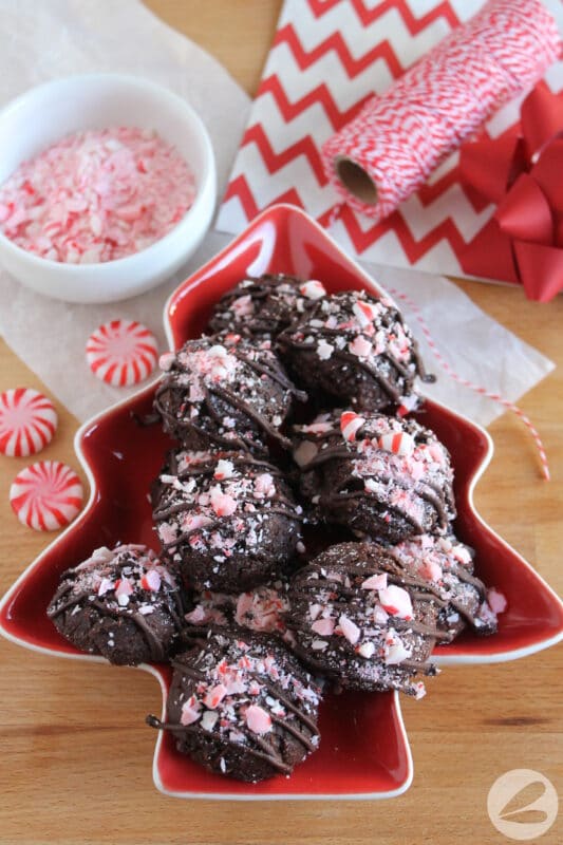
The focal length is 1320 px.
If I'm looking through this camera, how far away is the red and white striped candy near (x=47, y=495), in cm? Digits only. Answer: 46.0
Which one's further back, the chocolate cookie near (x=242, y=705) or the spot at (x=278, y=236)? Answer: spot at (x=278, y=236)
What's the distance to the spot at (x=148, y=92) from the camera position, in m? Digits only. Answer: 0.489
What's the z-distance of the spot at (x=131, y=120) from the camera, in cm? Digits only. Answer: 50.2
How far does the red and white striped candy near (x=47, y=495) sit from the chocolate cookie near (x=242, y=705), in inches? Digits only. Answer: 4.8
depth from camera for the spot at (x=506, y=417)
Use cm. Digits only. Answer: 48.5
